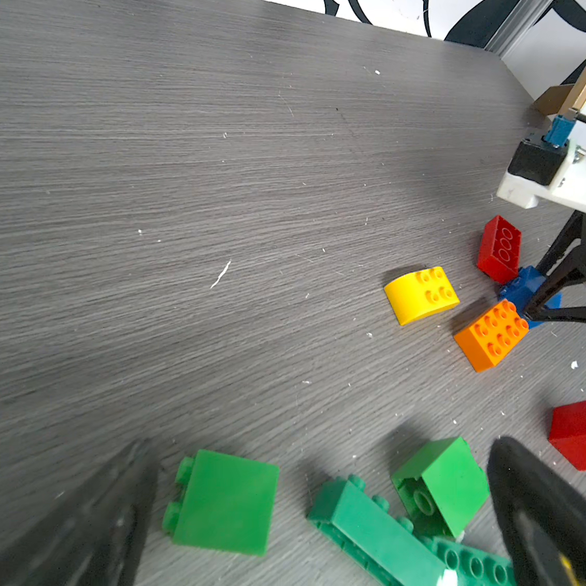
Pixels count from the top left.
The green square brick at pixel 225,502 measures 0.041 m across.
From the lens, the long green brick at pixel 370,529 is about 0.165 m away.
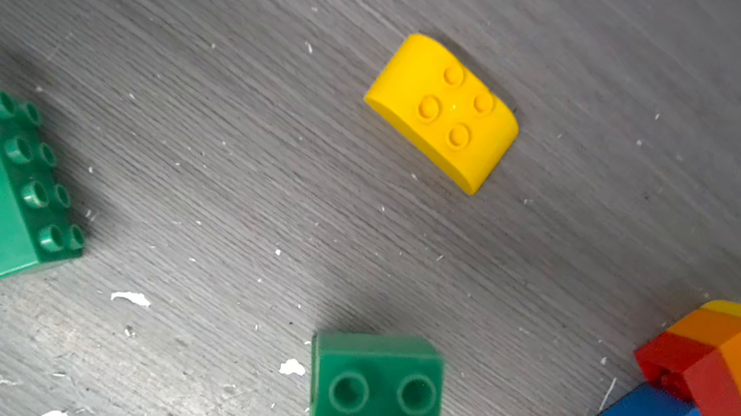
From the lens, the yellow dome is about 0.184 m away.
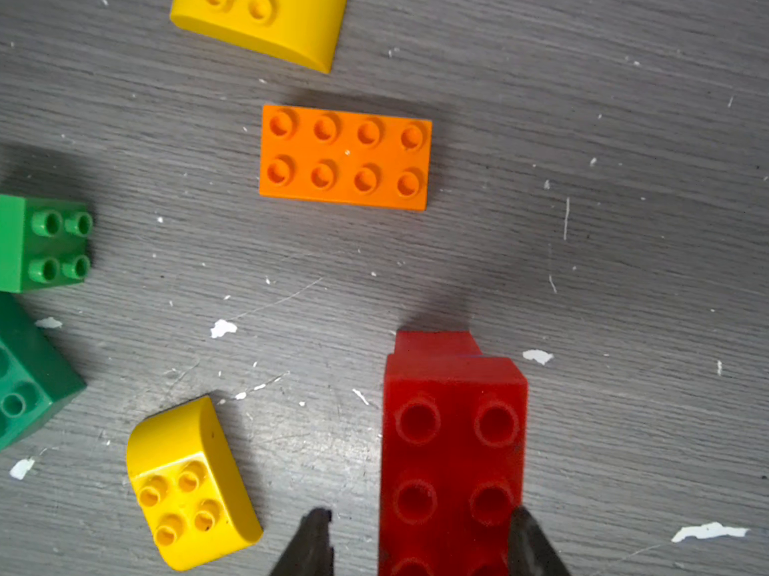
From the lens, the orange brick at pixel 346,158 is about 0.164 m away.
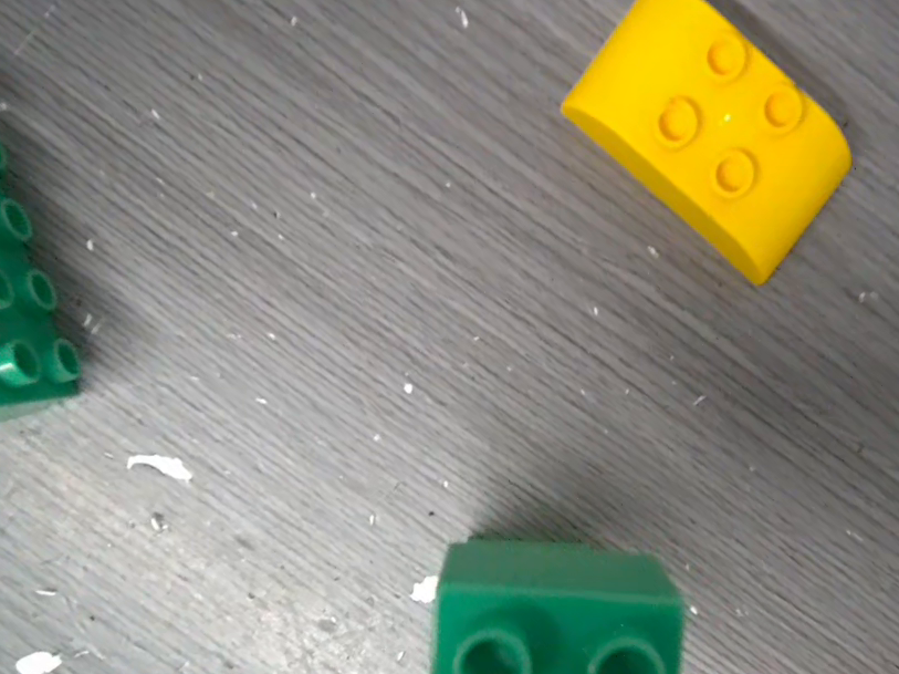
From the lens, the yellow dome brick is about 0.160 m away.
